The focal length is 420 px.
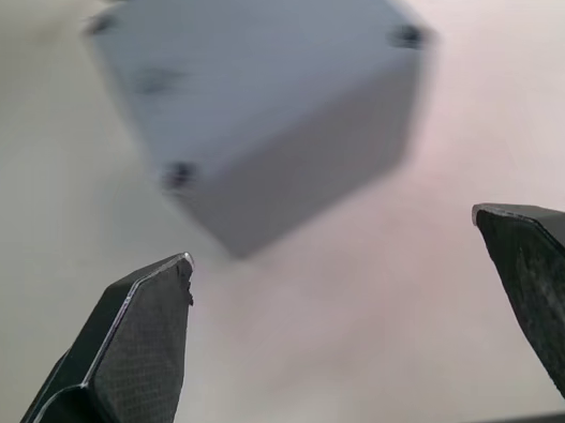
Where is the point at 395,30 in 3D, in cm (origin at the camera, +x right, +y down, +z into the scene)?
(2.8, -4.4, 10.2)

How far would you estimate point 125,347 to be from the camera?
70 mm

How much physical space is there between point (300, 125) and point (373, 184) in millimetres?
48

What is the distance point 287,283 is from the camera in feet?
0.41

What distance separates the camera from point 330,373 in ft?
0.37

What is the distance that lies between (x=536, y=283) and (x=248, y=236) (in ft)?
0.25

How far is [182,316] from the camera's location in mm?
101

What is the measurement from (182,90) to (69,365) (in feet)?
0.22

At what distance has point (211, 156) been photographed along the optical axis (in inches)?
3.79

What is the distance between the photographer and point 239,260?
133 mm

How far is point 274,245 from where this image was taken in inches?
5.24

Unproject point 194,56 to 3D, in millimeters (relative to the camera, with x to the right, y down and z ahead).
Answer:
(-22, -39, 107)

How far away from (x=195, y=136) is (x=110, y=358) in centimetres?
5.3

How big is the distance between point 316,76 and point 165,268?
57 mm

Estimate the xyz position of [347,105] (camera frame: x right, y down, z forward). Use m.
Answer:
(0.016, -0.026, 0.103)

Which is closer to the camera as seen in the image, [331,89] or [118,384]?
[118,384]

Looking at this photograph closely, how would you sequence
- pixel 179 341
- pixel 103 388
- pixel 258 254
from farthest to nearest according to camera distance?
pixel 258 254 > pixel 179 341 > pixel 103 388

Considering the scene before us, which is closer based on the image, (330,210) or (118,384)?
(118,384)

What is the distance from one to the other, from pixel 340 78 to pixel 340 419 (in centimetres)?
8.7

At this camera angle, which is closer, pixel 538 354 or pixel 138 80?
pixel 538 354

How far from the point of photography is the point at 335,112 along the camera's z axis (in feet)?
0.34

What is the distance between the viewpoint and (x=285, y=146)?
10.3 centimetres

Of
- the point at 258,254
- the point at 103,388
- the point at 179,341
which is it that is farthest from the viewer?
the point at 258,254
